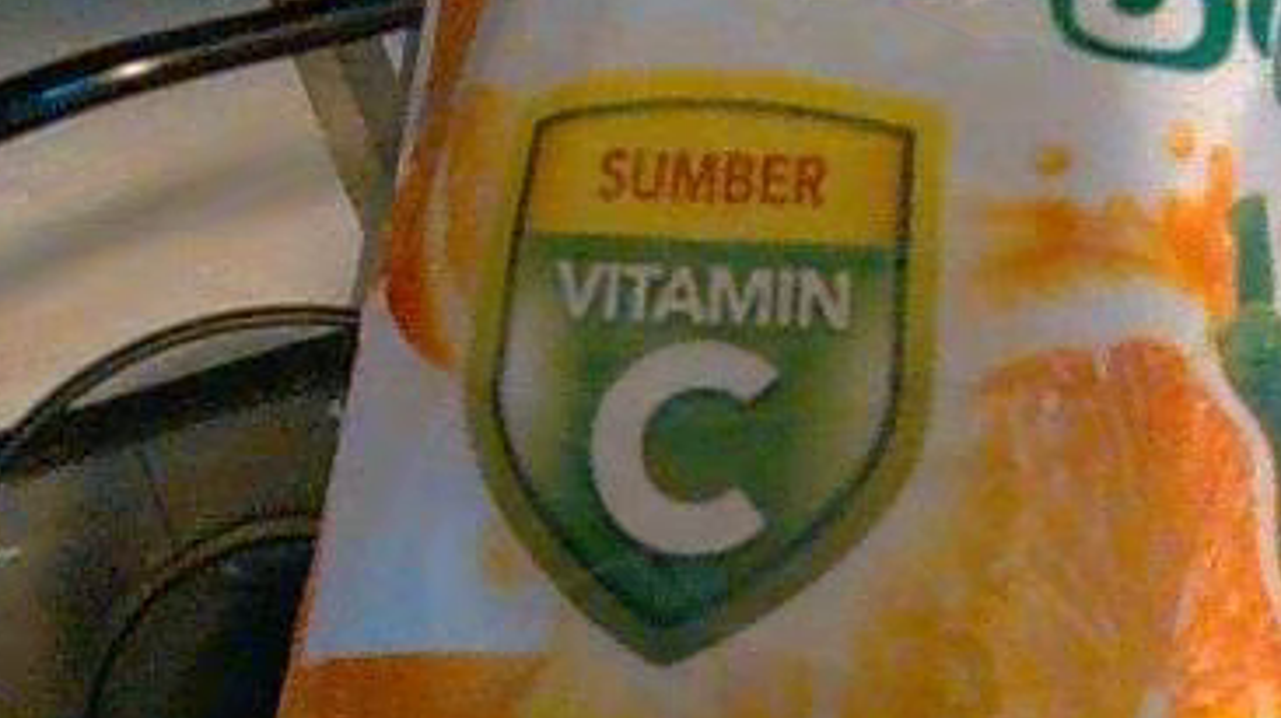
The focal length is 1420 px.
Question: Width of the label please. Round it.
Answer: Looks like 2 centimetres.

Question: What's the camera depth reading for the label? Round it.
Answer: About 6 centimetres from the camera.

